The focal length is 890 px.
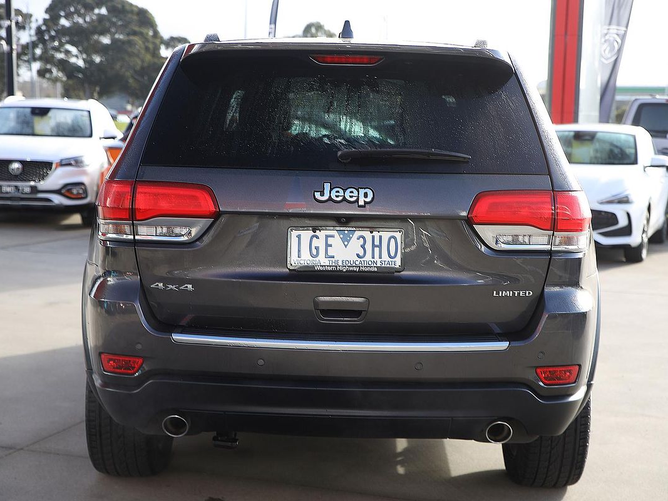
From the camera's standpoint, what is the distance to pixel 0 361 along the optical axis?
513 cm

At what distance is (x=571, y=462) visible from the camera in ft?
10.9

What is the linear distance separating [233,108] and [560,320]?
3.99 feet

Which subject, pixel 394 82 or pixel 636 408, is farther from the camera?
pixel 636 408

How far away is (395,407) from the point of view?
272 centimetres

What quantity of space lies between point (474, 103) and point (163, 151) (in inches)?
39.0

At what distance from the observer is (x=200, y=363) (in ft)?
8.89

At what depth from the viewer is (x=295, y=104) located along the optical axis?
9.18 ft

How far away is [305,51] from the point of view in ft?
9.29

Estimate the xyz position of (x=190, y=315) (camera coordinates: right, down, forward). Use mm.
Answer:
(-445, 203, 2753)

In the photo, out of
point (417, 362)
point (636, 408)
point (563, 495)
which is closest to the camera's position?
point (417, 362)

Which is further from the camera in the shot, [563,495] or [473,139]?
[563,495]

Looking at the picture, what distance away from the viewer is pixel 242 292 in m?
2.71

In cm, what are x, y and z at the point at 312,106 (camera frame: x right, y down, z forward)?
(-7, -45, 279)

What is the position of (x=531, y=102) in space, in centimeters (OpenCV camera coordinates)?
(64, -48, 286)

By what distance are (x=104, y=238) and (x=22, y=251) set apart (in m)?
7.20

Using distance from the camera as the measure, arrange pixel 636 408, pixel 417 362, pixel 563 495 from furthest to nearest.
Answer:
1. pixel 636 408
2. pixel 563 495
3. pixel 417 362

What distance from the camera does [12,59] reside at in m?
22.9

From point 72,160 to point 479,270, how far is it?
9.79 meters

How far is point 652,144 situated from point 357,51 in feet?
29.2

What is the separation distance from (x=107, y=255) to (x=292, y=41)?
91 centimetres

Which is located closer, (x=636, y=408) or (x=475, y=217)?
(x=475, y=217)

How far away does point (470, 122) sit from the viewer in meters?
2.78
